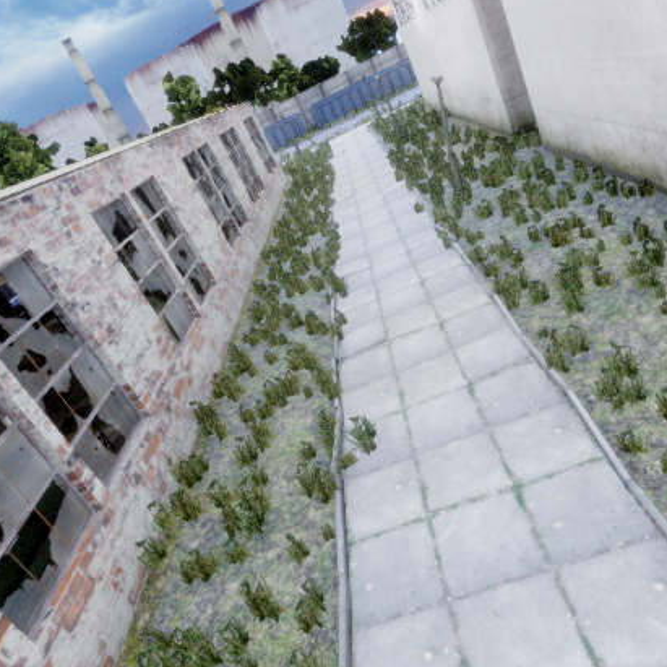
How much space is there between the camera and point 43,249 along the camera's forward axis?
24.7 ft

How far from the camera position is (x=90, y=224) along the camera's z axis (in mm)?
8933

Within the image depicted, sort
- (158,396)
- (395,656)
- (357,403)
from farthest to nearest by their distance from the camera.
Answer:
1. (158,396)
2. (357,403)
3. (395,656)

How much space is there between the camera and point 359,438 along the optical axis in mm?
7453

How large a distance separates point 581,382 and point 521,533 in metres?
2.28

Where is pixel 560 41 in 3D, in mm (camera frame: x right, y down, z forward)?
(4963, -6412, 10890)

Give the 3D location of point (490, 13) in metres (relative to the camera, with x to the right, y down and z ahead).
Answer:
(4.87, -9.95, 15.36)

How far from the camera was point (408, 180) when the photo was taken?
17110 mm

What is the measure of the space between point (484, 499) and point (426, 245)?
7918 mm

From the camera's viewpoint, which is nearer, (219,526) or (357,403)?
(219,526)

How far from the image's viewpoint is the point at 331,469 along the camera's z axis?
23.4 ft

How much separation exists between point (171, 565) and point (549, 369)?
18.5ft

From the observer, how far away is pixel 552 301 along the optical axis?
8393mm

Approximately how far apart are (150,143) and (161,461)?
841 cm

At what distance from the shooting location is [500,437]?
6.50 meters

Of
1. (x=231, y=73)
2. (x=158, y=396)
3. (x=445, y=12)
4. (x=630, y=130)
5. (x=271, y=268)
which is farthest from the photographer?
(x=231, y=73)

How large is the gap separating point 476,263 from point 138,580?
8058 millimetres

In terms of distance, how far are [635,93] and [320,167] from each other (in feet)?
73.0

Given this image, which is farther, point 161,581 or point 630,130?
point 630,130

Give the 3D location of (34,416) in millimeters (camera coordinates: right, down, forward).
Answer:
(-3598, 969, 6333)

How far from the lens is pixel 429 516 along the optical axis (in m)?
6.00

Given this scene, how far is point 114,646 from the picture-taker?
248 inches

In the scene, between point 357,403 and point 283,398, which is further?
point 283,398
